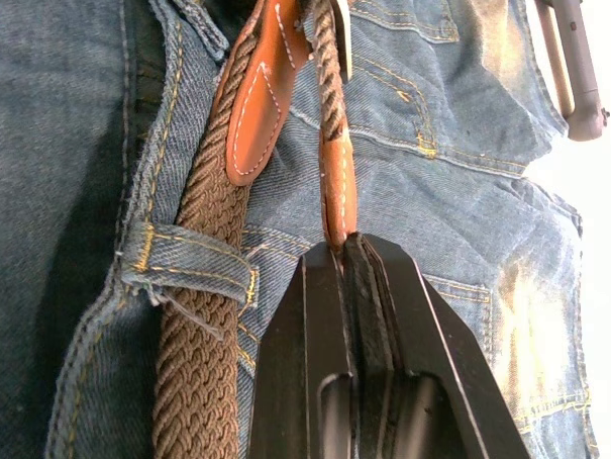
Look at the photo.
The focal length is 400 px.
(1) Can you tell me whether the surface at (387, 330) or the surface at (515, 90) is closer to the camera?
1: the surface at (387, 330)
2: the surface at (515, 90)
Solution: 1
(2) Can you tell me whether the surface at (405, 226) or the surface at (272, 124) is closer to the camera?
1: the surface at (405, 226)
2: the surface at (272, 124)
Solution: 2
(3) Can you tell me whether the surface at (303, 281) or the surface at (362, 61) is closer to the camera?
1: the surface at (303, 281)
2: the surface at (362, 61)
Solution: 1
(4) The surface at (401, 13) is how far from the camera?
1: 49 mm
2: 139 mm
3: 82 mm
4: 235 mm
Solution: 4
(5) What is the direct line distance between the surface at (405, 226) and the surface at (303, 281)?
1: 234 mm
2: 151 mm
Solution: 2
